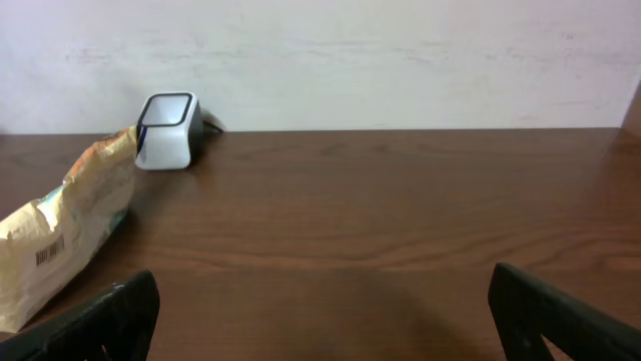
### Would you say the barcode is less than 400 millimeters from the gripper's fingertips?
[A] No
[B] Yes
[B] Yes

